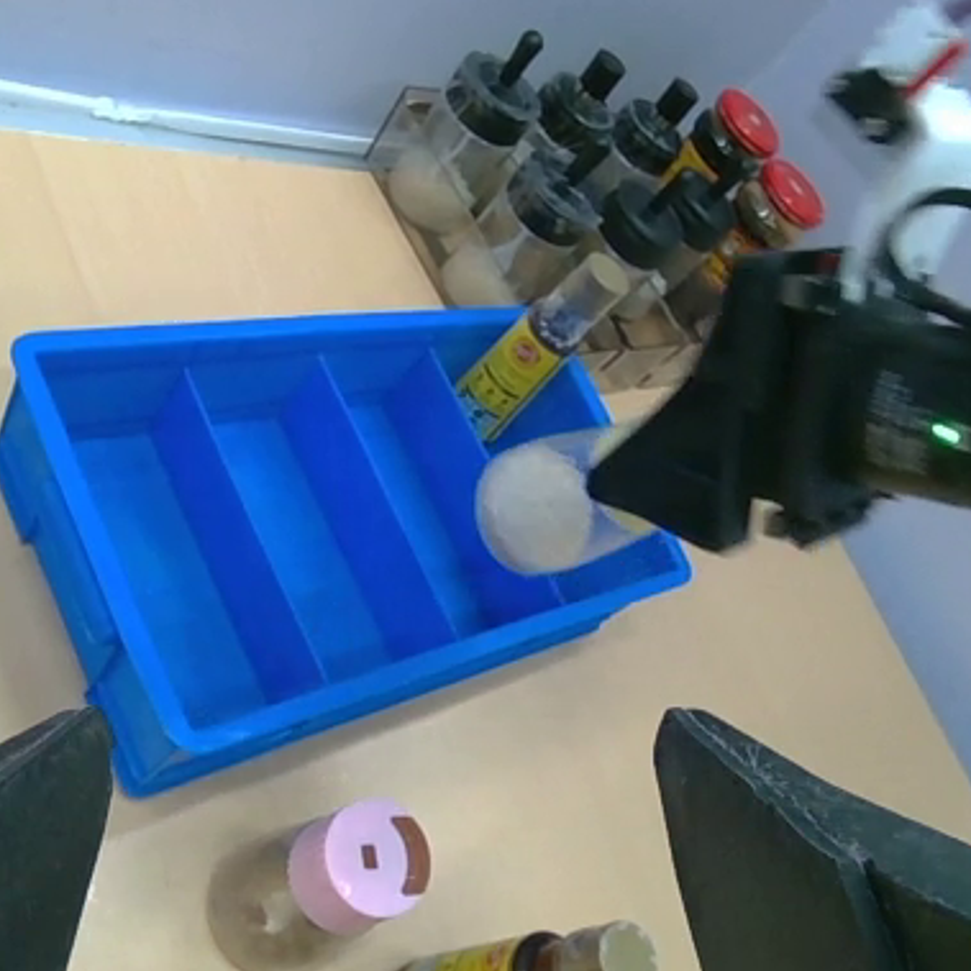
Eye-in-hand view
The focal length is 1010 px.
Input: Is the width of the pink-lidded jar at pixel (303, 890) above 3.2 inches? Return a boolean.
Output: False
